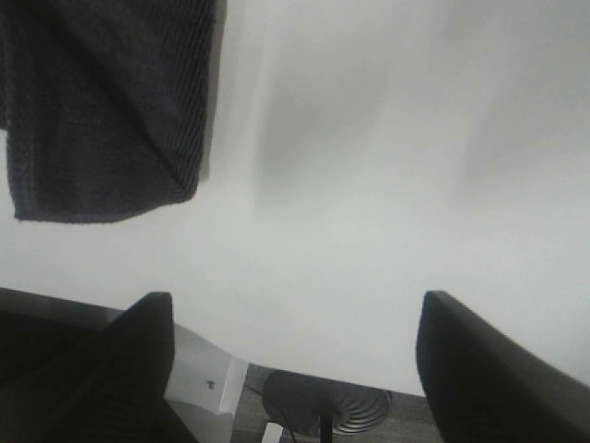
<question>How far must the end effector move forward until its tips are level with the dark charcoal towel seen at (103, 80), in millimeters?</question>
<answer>Close to 58 millimeters.</answer>
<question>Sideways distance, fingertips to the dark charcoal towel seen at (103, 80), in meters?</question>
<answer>For the dark charcoal towel seen at (103, 80): 0.062 meters left.</answer>
